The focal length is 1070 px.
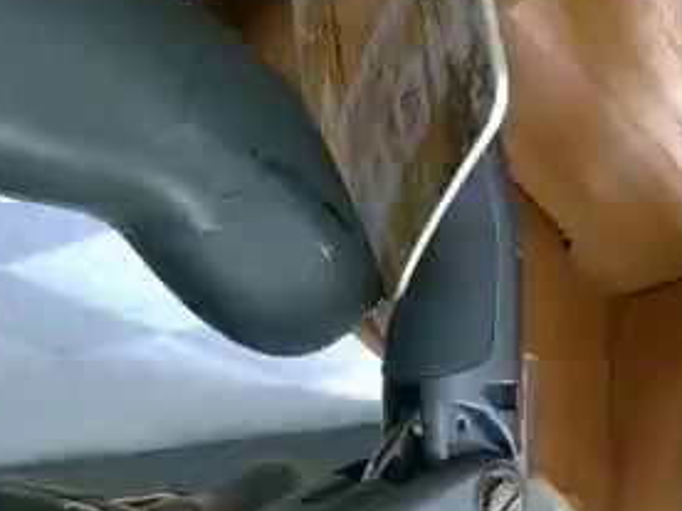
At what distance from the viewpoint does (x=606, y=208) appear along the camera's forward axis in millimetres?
220

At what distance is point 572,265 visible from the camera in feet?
0.760

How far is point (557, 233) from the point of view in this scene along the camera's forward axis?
0.753 feet

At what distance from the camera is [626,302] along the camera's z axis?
23.8cm
